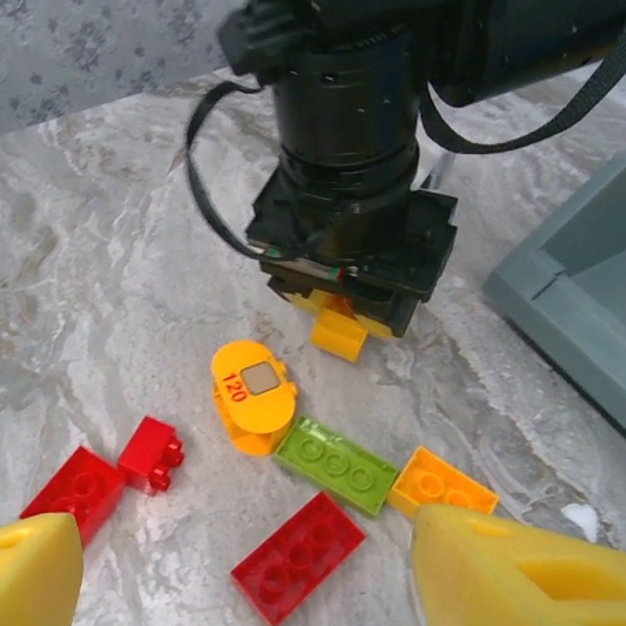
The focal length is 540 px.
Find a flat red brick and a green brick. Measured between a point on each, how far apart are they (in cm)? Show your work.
Flat red brick: pixel (297, 557), depth ≈ 26.5 cm
Green brick: pixel (336, 464), depth ≈ 30.5 cm
Offset across the image ≈ 4.5 cm
Depth offset = 30.5 - 26.5 = 4.0 cm
Straight-line distance = √(offset across the image² + depth offset²) = √(4.5² + 4.0²) = 6.0 cm
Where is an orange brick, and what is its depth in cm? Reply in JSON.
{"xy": [442, 484], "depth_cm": 28.6}
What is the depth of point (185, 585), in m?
0.274
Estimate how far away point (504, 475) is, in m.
0.313
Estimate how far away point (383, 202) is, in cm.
22.5
